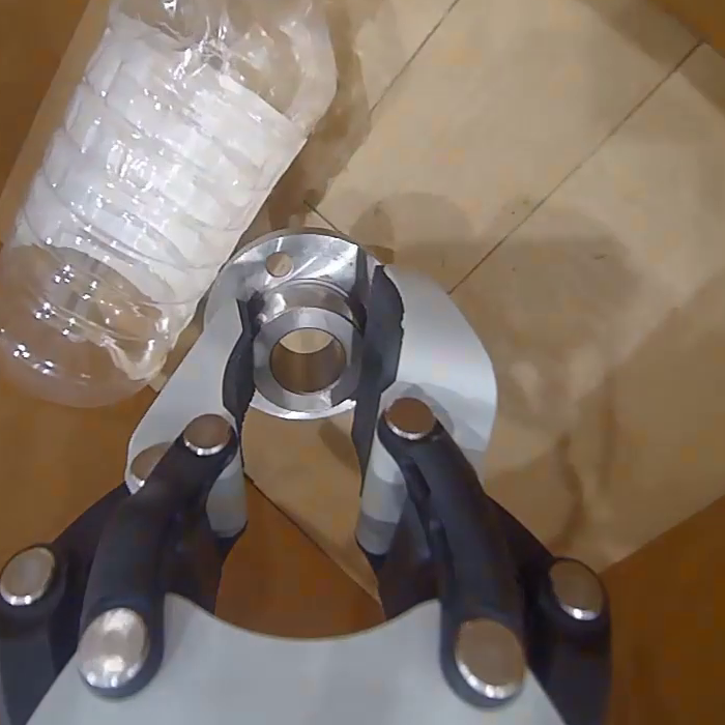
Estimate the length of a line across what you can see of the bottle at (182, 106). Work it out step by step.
Actual size: about 6.7 cm
Opposite edges: (88, 64), (295, 157)
Size in the image = sqrt((295 - 88)^2 + (157 - 64)^2) = 227 px
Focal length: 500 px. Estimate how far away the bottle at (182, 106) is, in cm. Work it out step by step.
Distance from the camera = focal length * actual size / size in the image = 500 * 6.7 / 227 = 14.8 cm
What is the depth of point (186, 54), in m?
0.137
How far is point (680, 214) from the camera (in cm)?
13.6
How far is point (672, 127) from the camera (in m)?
0.131
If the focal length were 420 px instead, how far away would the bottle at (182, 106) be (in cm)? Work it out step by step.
Distance from the camera = focal length * actual size / size in the image = 420 * 6.7 / 227 = 12.4 cm
